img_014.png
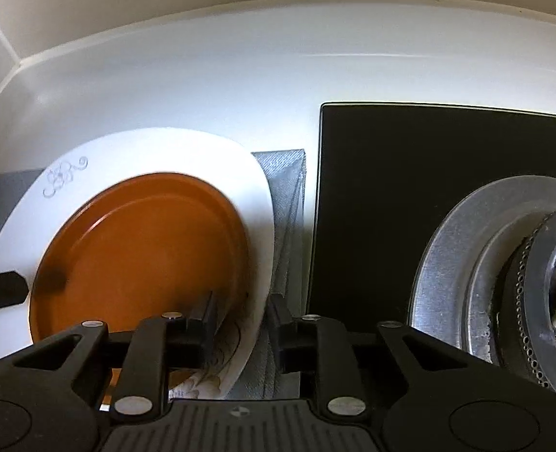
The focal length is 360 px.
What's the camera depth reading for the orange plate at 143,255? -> Roughly 20.7 centimeters
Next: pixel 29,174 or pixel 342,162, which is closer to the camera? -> Pixel 342,162
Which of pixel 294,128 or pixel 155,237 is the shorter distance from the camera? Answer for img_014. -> Pixel 155,237
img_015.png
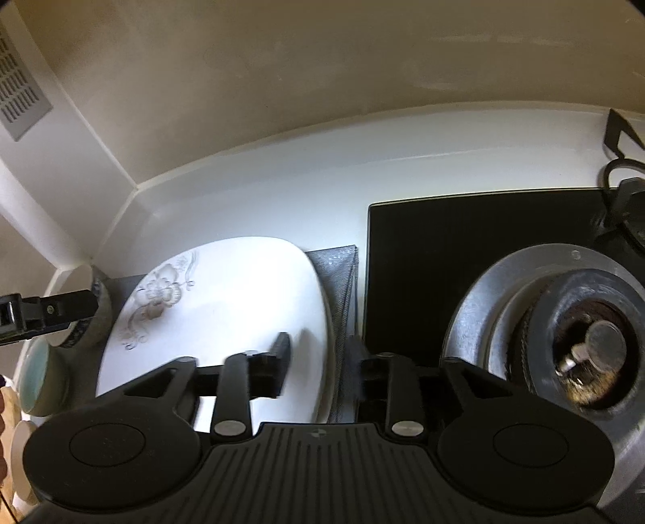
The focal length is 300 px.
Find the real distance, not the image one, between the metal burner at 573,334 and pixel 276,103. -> Roughly 33.5 centimeters
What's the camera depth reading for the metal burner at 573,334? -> Roughly 12.1 centimeters
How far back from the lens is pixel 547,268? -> Roughly 17.4 centimeters
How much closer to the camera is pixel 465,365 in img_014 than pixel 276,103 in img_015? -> 22.4 centimeters
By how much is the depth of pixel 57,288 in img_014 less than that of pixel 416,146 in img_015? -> 9.1 centimeters
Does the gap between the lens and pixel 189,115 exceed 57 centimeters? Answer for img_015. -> No
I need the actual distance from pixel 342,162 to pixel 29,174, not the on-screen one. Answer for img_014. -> Roughly 26.9 centimeters
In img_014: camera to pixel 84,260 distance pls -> Roughly 21.2 centimeters
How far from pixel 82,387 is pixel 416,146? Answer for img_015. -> Roughly 48.7 centimeters
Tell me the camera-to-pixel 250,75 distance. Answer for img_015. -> Roughly 26.7 centimeters
